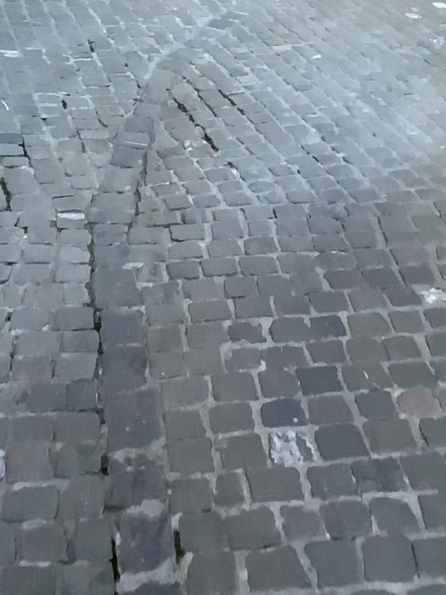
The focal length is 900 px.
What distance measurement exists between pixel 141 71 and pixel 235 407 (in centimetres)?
225

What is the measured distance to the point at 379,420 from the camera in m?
2.04

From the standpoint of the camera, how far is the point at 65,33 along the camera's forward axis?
4.25 meters

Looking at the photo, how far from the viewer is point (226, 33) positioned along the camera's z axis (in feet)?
14.5

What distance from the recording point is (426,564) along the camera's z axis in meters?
1.71

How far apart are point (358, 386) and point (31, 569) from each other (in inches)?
33.5

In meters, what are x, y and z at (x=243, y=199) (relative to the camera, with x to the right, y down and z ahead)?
(0.07, -0.32, 2.94)

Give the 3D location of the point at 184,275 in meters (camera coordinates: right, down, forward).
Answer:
(-0.11, -0.06, 2.55)

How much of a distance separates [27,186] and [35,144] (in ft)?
1.11

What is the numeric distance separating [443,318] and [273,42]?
7.87 feet

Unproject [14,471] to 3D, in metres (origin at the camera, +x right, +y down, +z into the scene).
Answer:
(-0.42, 0.35, 1.88)

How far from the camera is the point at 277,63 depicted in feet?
13.4

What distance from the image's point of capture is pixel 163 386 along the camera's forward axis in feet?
7.00

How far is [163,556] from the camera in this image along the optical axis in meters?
1.73

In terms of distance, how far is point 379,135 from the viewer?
135 inches

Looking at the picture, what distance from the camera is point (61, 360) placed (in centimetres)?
220
